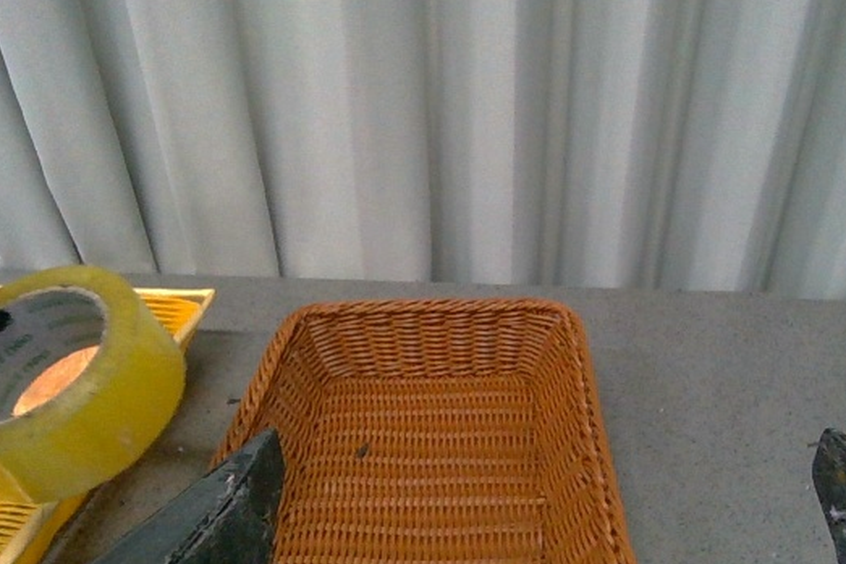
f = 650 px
### Please say if the tape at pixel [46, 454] is on the left or right of the tool.
(1) right
(2) left
2

### Estimate the left/right move needed to align the gripper with the basket at pixel [452, 543].
(1) 2.8 centimetres left
(2) 2.8 centimetres right
1

### Looking at this wrist-camera photo, should the end effector go up or down to be pointed right at the tape?
(1) up
(2) down
2

